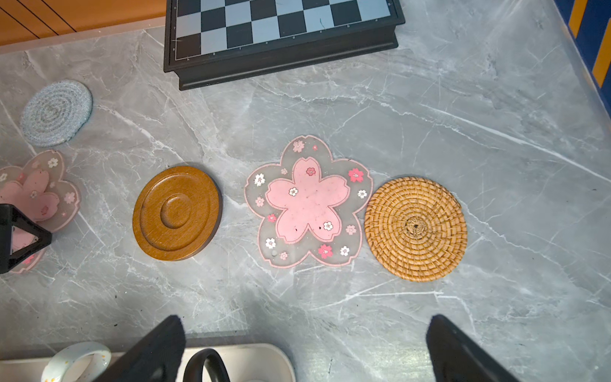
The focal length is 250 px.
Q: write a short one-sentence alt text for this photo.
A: several different coasters lie on a grey marbled surface near a checkered game board.
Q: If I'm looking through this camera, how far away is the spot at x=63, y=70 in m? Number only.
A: 0.395
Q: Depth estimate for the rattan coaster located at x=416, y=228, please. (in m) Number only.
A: 0.275
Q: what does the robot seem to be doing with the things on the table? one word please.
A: sorting
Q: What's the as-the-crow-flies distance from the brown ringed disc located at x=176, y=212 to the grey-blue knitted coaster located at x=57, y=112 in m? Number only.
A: 0.255
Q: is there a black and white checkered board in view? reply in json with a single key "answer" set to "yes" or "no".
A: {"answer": "yes"}
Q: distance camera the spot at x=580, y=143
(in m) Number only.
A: 0.284
